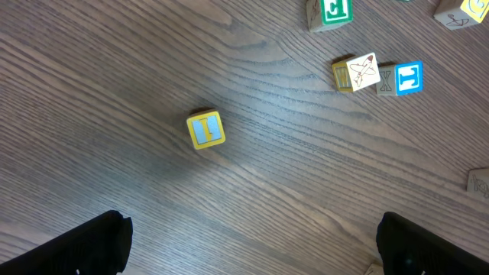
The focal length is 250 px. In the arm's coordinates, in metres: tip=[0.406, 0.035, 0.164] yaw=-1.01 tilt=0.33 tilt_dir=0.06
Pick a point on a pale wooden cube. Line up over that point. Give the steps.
Pale wooden cube: at (477, 182)
Going straight down, the gripper lands at: (218, 143)
Offset right in the picture ≈ 0.317 m
Offset up in the picture ≈ -0.052 m
Picture right, in the arm's axes = (cos(yaw), sin(yaw)) = (cos(-1.01), sin(-1.01)) = (0.532, -0.847)
Picture up, in the arm's axes = (-sin(yaw), cos(yaw)) = (0.847, 0.532)
Move = offset right · picture right + offset up · picture up = 0.317 · (0.532, -0.847) + (-0.052) · (0.847, 0.532) = (0.125, -0.296) m
Goal = tip + move = (0.406, 0.035) + (0.125, -0.296) = (0.531, -0.261) m
Distance to move = √(0.125² + (-0.296)²) = 0.321 m
Lined up already (within 0.02 m)? 0.321 ≥ 0.02, so no
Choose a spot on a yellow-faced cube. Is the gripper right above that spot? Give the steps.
Yellow-faced cube: at (204, 124)
Going straight down, the gripper lands at: (218, 143)
Offset right in the picture ≈ -0.013 m
Offset up in the picture ≈ 0.024 m
Picture right, in the arm's axes = (cos(yaw), sin(yaw)) = (cos(-1.01), sin(-1.01)) = (0.532, -0.847)
Picture up, in the arm's axes = (-sin(yaw), cos(yaw)) = (0.847, 0.532)
Move = offset right · picture right + offset up · picture up = -0.013 · (0.532, -0.847) + 0.024 · (0.847, 0.532) = (0.013, 0.024) m
Goal = tip + move = (0.406, 0.035) + (0.013, 0.024) = (0.419, 0.059) m
Distance to move = √(0.013² + 0.024²) = 0.027 m
Lined up (within 0.02 m)? 0.027 ≥ 0.02, so no
